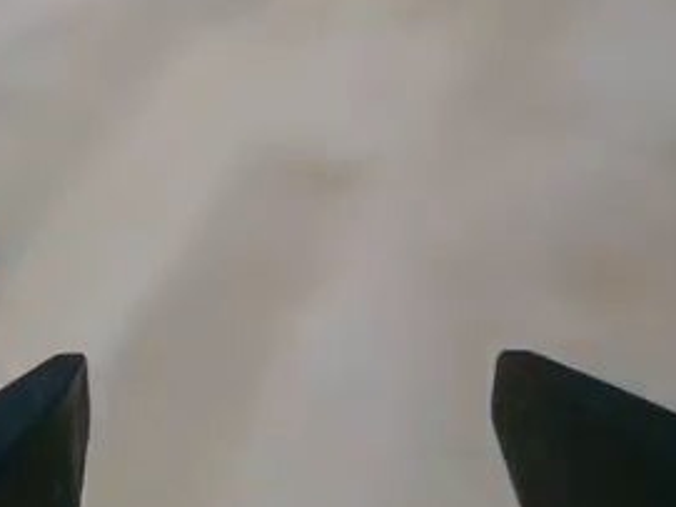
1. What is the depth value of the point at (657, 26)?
around 15.3 inches
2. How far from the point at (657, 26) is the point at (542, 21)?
around 2.0 inches
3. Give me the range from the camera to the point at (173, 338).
around 10.3 inches
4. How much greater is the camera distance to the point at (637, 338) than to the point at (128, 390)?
around 1.5 inches
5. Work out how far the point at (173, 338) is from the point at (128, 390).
around 0.9 inches
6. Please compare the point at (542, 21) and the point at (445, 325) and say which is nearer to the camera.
the point at (445, 325)
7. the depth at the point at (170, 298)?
around 10.6 inches
